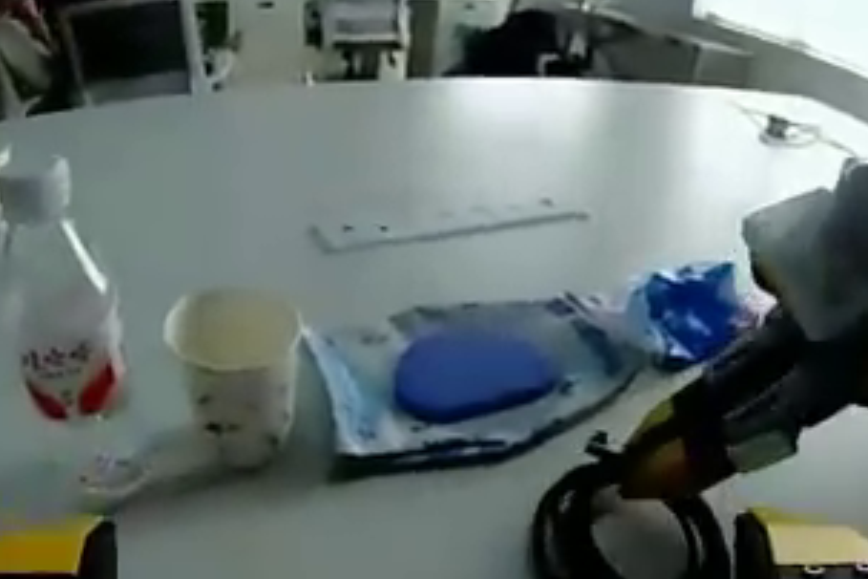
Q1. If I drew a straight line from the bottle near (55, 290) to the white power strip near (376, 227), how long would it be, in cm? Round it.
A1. Close to 37cm.

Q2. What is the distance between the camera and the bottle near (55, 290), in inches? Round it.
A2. I'd say 9in.

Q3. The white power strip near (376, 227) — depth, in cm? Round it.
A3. Roughly 56cm from the viewpoint.

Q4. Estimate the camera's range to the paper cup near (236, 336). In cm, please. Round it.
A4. Roughly 31cm.

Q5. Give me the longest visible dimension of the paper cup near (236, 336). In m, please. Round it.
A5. About 0.09m, I think.

